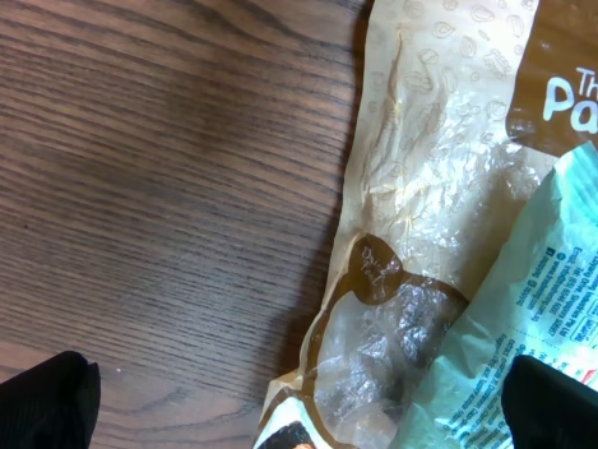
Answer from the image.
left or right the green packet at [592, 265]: right
